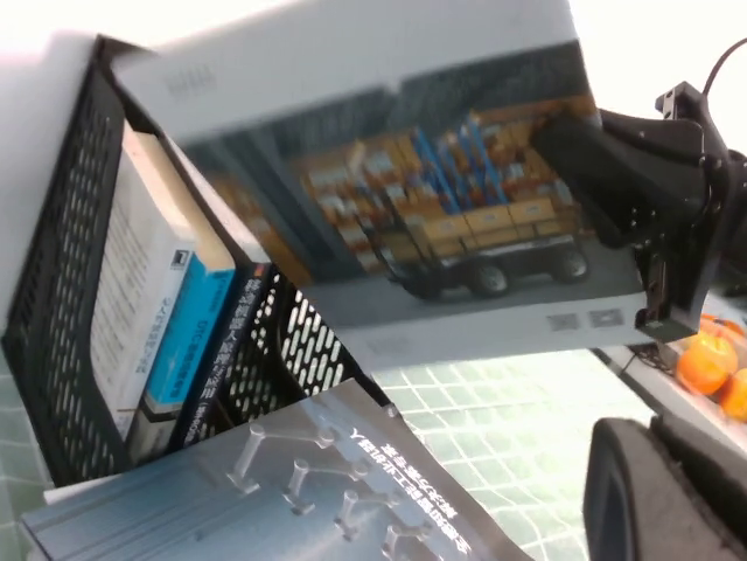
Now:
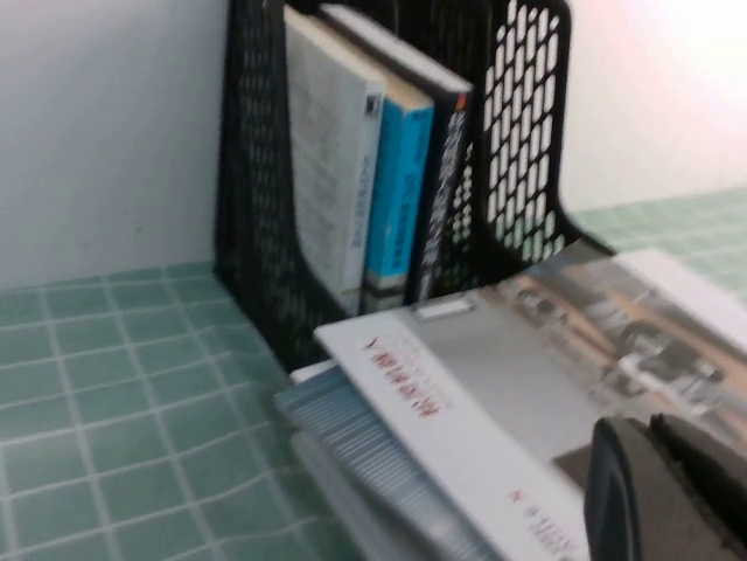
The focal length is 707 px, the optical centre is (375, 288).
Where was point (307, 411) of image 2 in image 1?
[50, 532]
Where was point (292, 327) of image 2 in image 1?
[64, 424]
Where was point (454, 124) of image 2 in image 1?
[250, 287]
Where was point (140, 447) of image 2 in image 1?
out of view
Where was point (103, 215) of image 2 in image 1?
out of view
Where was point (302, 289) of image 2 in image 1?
[83, 391]
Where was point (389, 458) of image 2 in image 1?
out of view
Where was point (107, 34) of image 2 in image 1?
out of view
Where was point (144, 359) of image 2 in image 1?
out of view
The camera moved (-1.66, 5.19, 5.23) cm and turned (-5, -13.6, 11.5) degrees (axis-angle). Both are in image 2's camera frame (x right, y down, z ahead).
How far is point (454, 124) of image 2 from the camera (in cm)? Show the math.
Match in image 1: (250, 287)
Lens distortion: small
Corrected for the turn = (250, 287) rotated by (5, 13.6, -11.5) degrees = (414, 234)
Parallax in y = 234 - 124 = 110 px
Pixels from centre = 234 - 288 = -54 px
Depth = (focal length * move down - pixels from centre * move ahead) / parallax = (707 * 5.19 - (-54) * 5.23) / 110 = (3669.33 - (-282.42)) / 110 = 3951.75 / 110 = 35.9 cm
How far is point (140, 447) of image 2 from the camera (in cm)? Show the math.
Match in image 1: out of view, so can't triangulate
Estimated depth: about 45.9 cm
